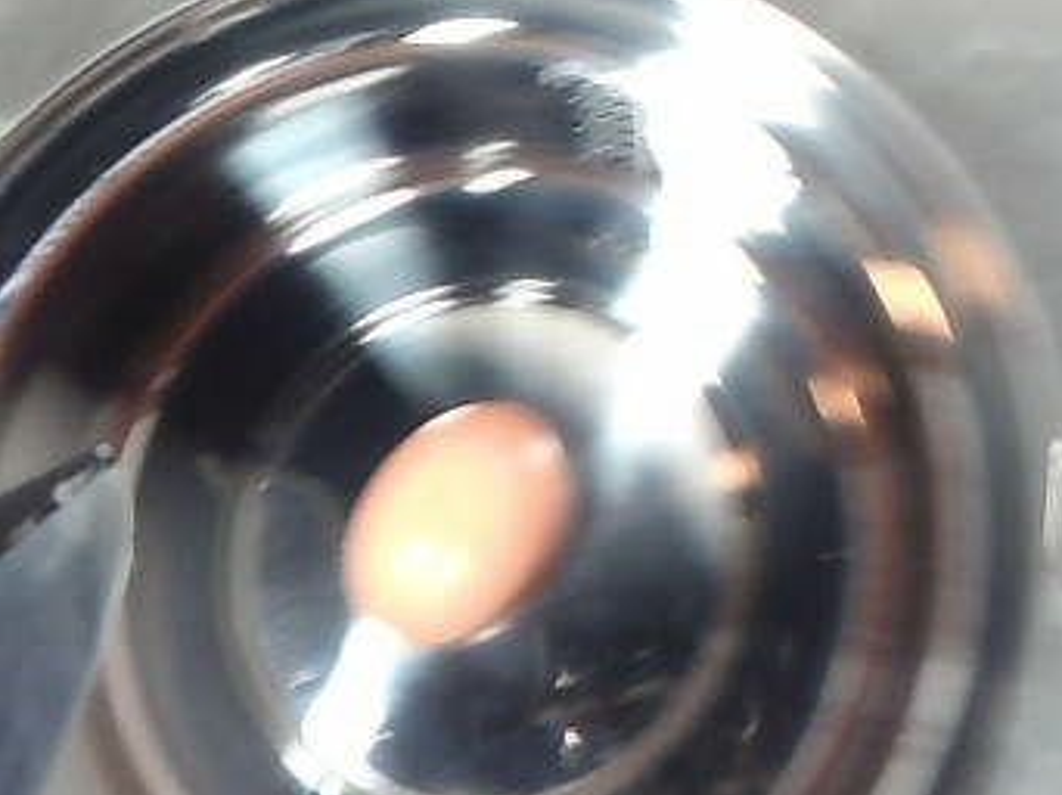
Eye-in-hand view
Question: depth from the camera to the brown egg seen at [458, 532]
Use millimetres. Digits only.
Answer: 312

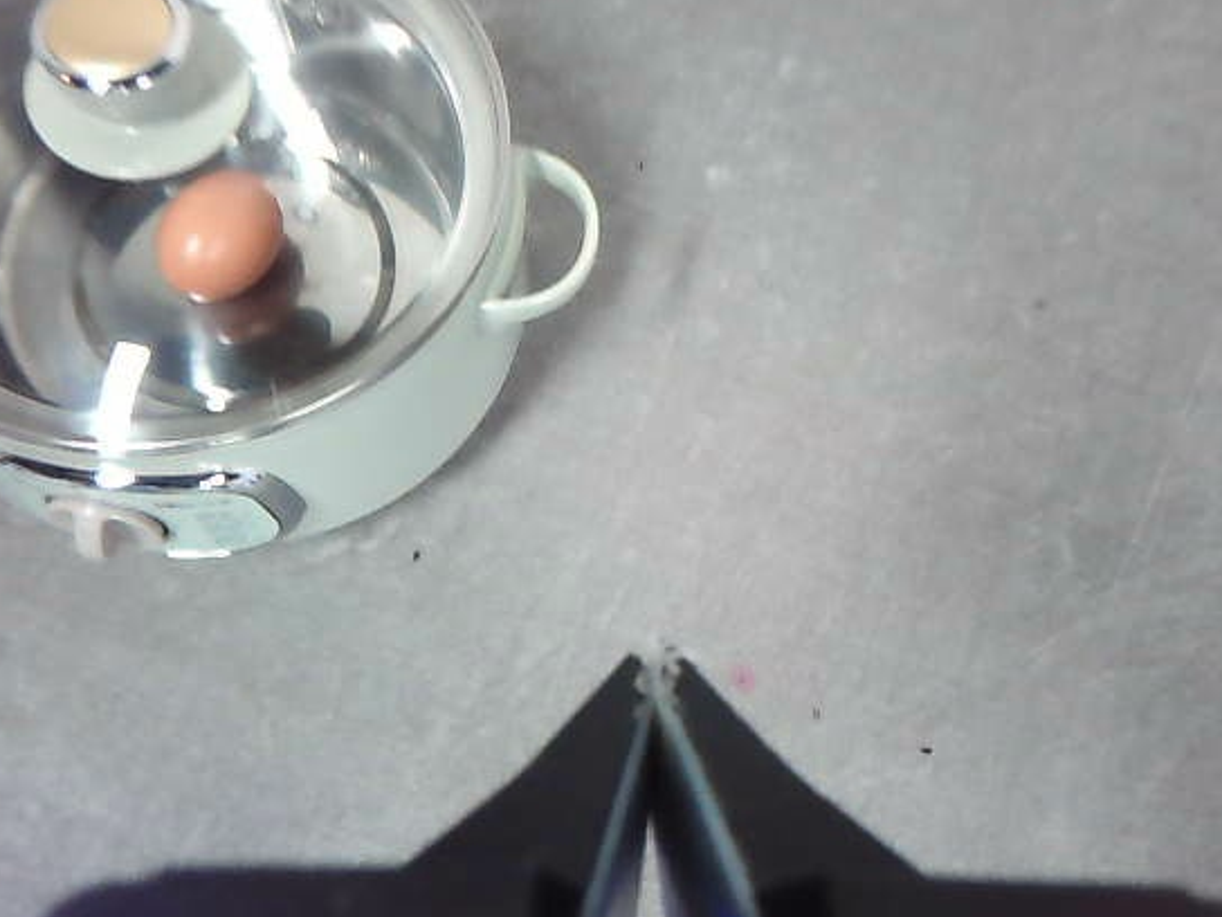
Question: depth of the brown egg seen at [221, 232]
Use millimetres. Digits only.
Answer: 399

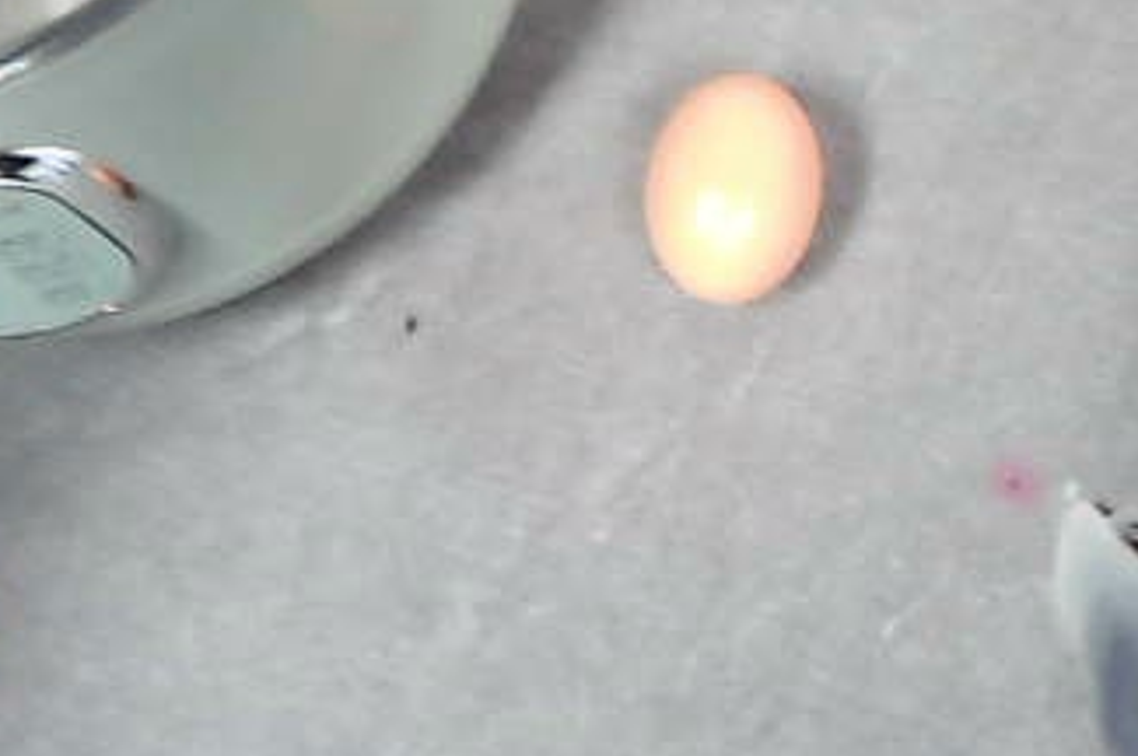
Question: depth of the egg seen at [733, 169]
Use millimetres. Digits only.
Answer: 374

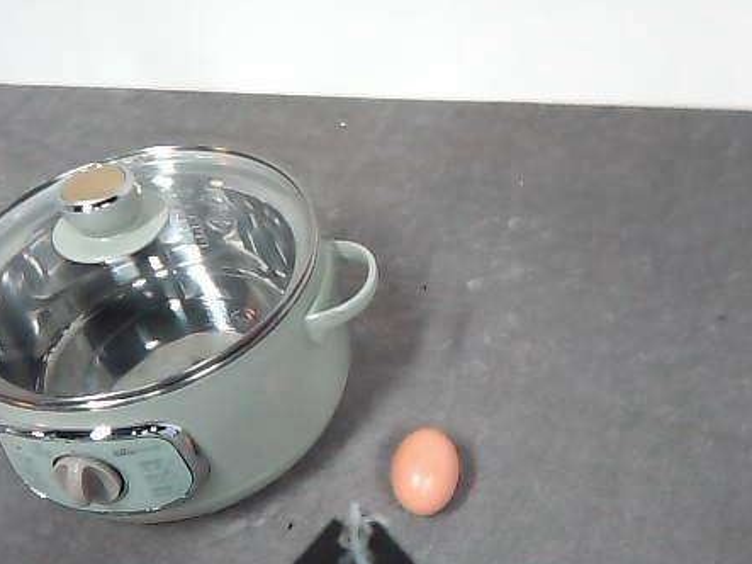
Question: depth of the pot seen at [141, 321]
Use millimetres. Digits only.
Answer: 567

